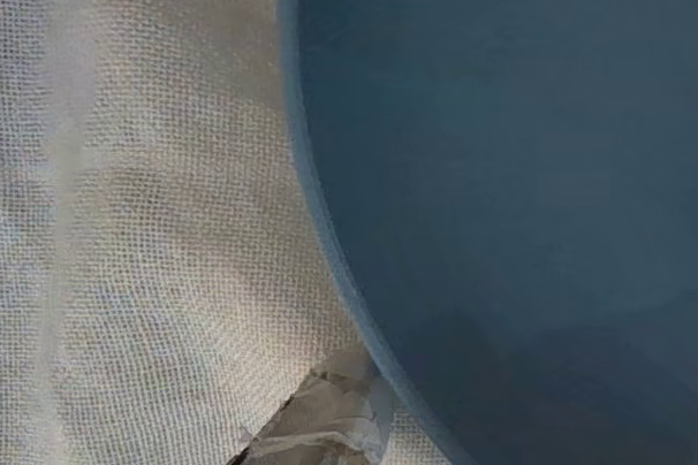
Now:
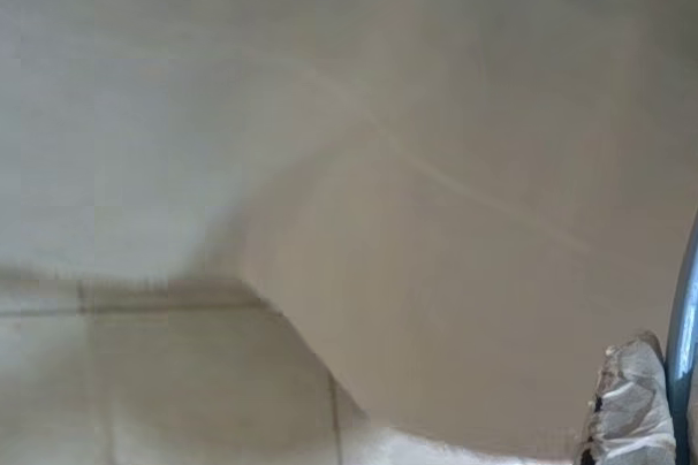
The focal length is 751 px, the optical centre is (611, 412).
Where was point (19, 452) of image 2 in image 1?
out of view
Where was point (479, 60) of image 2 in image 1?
out of view
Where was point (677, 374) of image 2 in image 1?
moved
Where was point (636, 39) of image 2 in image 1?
out of view
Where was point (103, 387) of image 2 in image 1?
out of view
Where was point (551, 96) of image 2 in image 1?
out of view
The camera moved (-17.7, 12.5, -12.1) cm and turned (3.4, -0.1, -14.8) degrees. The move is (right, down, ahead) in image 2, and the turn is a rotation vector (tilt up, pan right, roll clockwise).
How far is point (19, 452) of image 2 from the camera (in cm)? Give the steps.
Match in image 1: out of view, so can't triangulate
Estimated depth ≈ 57.8 cm
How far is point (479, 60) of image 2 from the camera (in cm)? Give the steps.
Match in image 1: out of view, so can't triangulate
Estimated depth ≈ 20.8 cm
